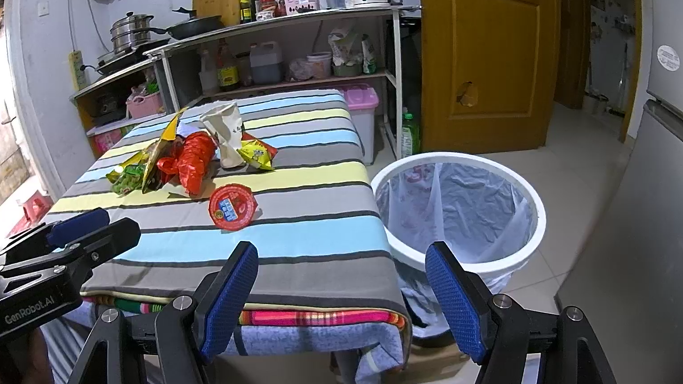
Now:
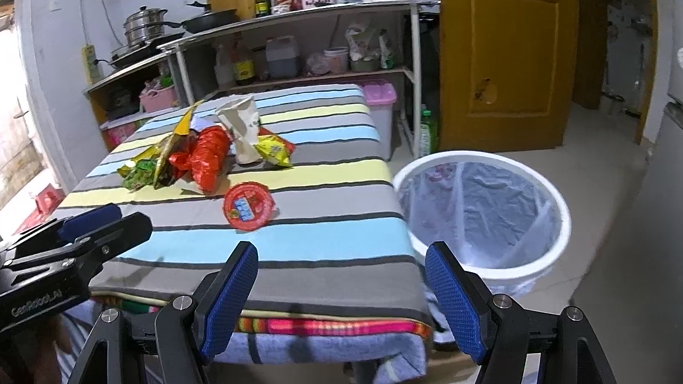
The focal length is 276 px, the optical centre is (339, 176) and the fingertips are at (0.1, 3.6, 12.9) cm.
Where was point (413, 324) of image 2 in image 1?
[388, 314]
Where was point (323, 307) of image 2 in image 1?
[303, 299]
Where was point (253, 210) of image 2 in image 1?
[237, 211]
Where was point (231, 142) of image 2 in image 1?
[215, 147]
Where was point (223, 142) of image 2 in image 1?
[208, 147]
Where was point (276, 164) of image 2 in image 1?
[259, 167]
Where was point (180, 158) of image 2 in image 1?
[167, 163]
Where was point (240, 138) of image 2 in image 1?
[224, 143]
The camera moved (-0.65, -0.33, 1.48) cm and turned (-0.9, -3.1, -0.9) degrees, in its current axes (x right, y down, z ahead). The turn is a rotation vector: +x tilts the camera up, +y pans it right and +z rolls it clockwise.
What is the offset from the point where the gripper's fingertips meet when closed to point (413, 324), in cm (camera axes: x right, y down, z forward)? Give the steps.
Match in image 1: (388, 314)
Lens distortion: too large to triangulate
Depth by eye ~ 15.5 cm
Right of the camera ~ 4.8 cm
Down from the camera ~ 9.6 cm
From the fingertips = (right, down, depth) - fingertips = (4.8, 9.6, 15.5) - (0.1, 3.6, 12.9) = (4.7, 6.0, 2.6) cm
Between the fingers? no
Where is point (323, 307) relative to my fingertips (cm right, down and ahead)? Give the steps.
Match in image 1: (303, 299)
Lens distortion: too large to triangulate
Depth by eye ~ 16.4 cm
Right of the camera ~ -1.0 cm
Down from the camera ~ 8.5 cm
From the fingertips = (right, down, depth) - fingertips = (-1.0, 8.5, 16.4) - (0.1, 3.6, 12.9) = (-1.1, 4.9, 3.5) cm
Between the fingers? no
